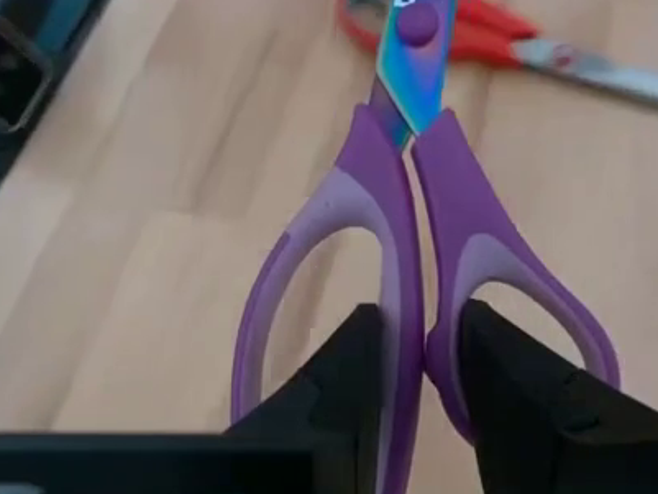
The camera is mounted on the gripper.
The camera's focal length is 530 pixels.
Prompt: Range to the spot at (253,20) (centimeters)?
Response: Roughly 28.9 cm.

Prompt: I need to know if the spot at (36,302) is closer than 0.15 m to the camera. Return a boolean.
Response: False

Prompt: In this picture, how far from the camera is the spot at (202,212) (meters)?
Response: Roughly 0.248 m.

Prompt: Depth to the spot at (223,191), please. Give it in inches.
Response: Roughly 9.8 in.

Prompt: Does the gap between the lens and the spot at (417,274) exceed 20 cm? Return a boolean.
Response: False

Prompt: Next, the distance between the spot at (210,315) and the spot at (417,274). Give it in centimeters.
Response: Roughly 14.3 cm.

